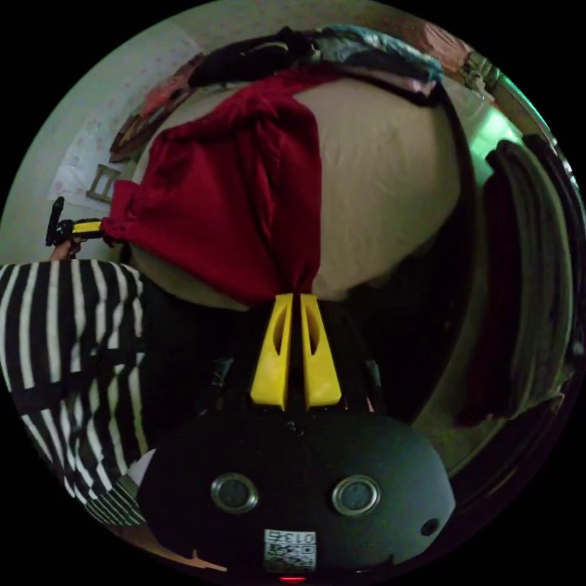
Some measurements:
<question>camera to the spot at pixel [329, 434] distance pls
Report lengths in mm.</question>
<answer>43 mm</answer>
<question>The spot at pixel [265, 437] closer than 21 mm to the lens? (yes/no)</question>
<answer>No</answer>
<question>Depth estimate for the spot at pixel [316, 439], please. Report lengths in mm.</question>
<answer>42 mm</answer>
